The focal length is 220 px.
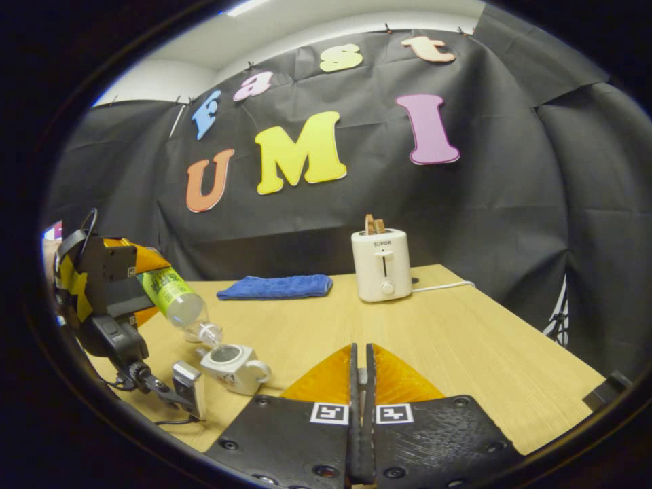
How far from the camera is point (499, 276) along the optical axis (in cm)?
56.8

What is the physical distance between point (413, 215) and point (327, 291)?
384 mm

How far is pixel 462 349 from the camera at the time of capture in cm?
22.8

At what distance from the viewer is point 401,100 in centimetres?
59.1

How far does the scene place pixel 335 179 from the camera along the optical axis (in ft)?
2.46

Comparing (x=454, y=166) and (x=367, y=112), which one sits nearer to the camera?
(x=454, y=166)

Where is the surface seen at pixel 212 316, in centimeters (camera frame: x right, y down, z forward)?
(-30.9, 20.4, 51.0)

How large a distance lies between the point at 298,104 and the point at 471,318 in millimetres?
1027

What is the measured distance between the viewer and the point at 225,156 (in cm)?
93.4

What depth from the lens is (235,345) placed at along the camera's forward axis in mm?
234

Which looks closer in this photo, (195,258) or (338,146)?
(338,146)

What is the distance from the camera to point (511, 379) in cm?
13.5

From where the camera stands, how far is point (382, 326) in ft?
1.19

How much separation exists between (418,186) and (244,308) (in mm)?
659

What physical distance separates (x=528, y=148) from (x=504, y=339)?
2.313ft

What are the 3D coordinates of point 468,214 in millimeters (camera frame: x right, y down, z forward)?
(447, -120, 603)

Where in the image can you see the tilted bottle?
[180, 305]

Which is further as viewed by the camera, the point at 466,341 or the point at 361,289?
the point at 361,289
